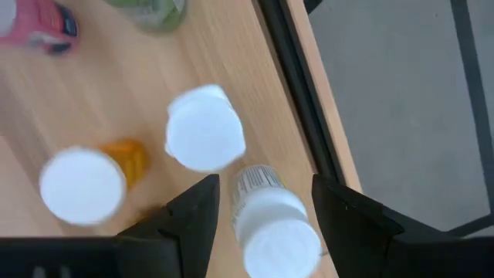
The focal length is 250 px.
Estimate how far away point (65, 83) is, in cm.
19.7
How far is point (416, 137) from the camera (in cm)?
111.5
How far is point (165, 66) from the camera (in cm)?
20.0
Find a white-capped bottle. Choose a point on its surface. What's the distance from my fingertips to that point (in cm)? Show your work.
Where the fingertips would meet: at (270, 183), depth ≈ 10.9 cm
White-capped bottle: at (274, 225), depth ≈ 13.0 cm
Forward = object depth - fingertip depth = 13.0 - 10.9 = 2.1 cm
Right of the fingertips ≈ 0.4 cm
Down from the fingertips ≈ 2.6 cm
Straight-line distance = √(forward² + right² + down²) = √(2.1² + 0.4² + 2.6²) = 3.4 cm
